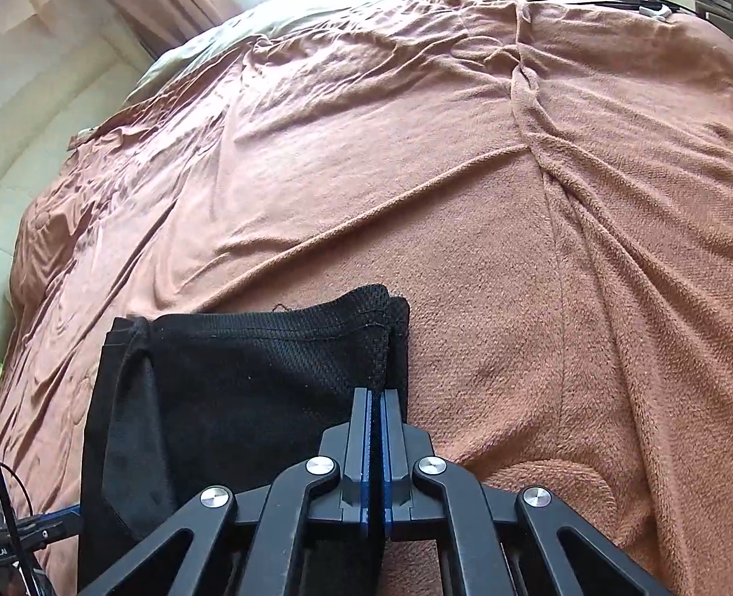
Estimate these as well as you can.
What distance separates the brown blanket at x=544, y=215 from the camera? 15.5 centimeters
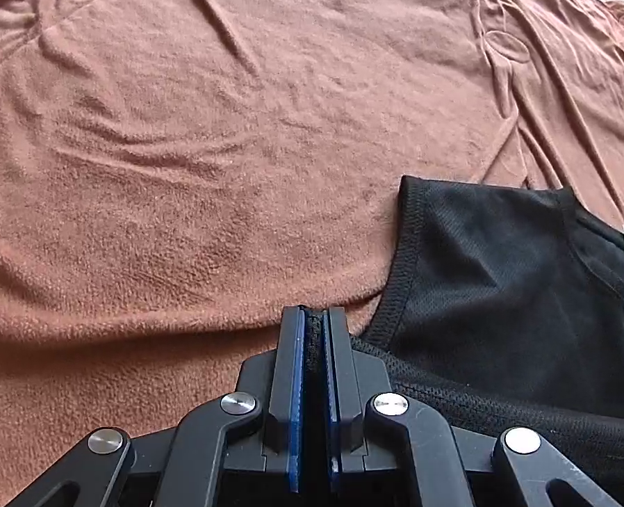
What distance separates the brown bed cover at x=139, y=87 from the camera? 23.7 centimeters
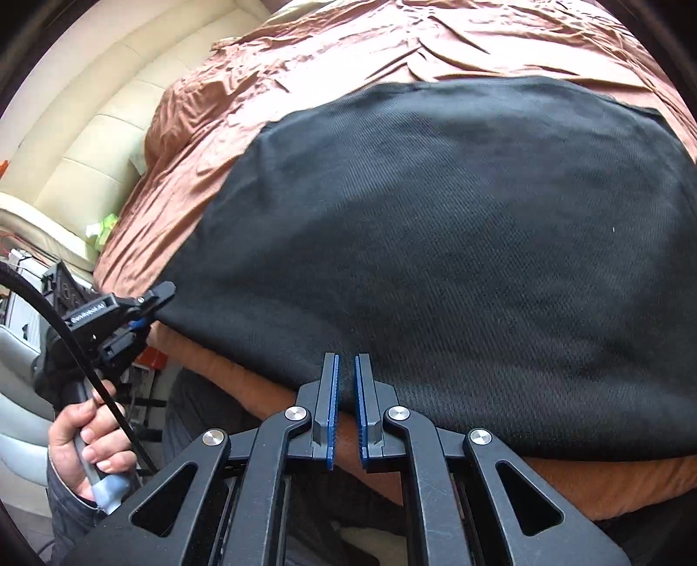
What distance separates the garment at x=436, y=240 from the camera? 13.5 centimeters
